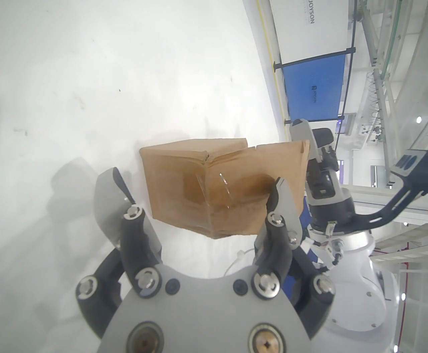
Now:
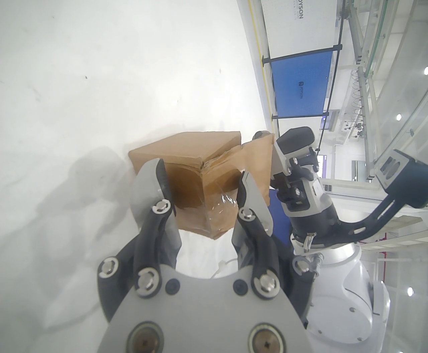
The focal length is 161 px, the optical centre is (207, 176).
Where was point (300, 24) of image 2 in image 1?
[311, 28]
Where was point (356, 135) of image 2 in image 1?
[374, 139]
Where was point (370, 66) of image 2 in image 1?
[386, 67]
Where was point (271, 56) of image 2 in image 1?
[283, 62]
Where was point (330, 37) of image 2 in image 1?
[343, 40]
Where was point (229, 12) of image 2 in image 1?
[239, 24]
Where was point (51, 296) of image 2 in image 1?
[80, 278]
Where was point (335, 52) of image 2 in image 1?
[348, 55]
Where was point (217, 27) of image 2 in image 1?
[229, 38]
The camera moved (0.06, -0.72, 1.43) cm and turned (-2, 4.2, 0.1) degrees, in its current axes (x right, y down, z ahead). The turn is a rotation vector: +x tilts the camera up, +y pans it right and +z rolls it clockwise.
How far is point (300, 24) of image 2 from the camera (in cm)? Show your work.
Match in image 1: (311, 28)
Lens distortion: too large to triangulate
Depth ≈ 214.8 cm
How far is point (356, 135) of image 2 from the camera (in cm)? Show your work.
Match in image 1: (374, 139)
Lens distortion: too large to triangulate
Depth ≈ 575.3 cm
